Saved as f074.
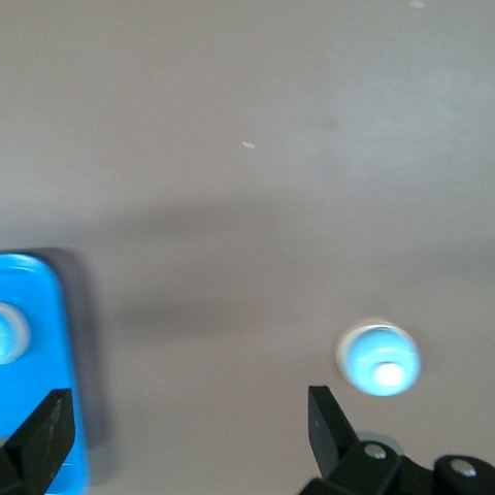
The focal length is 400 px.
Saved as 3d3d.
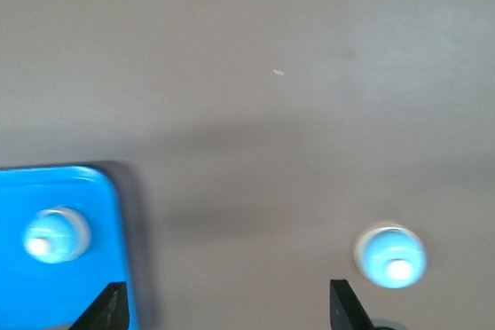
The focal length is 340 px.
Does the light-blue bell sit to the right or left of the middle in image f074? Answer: Right.
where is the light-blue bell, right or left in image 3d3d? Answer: Right.
